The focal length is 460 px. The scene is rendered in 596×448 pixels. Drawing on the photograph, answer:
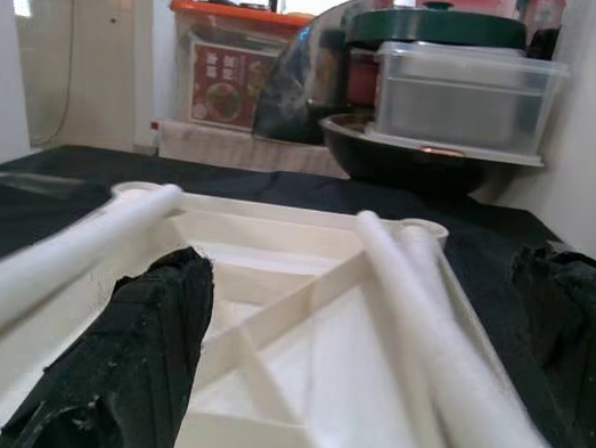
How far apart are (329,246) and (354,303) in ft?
0.348

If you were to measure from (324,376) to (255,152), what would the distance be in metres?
0.873

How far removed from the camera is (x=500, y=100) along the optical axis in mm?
677

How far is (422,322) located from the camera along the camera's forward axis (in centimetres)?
28.4

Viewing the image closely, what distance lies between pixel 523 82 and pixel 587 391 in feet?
2.249

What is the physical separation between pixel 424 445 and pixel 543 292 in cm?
18.7

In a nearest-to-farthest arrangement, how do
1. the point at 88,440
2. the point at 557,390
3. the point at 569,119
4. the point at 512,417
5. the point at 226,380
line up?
the point at 88,440, the point at 557,390, the point at 512,417, the point at 226,380, the point at 569,119

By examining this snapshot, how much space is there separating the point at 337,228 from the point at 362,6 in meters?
0.763

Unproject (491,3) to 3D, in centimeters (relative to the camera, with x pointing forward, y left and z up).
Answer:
(89.7, -38.5, 43.7)

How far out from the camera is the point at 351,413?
26.4 cm

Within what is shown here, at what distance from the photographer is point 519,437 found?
18.8cm

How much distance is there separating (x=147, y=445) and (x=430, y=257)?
0.371 meters

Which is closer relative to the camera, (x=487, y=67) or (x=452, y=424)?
(x=452, y=424)

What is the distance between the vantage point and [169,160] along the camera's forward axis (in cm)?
80.4

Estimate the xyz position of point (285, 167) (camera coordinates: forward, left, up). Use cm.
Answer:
(111.4, 2.9, 13.6)

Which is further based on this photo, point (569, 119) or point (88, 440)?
point (569, 119)

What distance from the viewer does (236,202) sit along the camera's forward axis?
52.0 centimetres

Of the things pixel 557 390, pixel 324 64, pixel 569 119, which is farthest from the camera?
pixel 324 64

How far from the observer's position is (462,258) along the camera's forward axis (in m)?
0.510

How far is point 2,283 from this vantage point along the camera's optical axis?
27.8 cm

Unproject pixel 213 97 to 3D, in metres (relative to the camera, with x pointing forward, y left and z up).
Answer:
(1.117, 0.199, 0.301)

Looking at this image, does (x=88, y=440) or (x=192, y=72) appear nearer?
(x=88, y=440)

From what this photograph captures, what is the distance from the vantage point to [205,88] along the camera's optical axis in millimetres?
1112
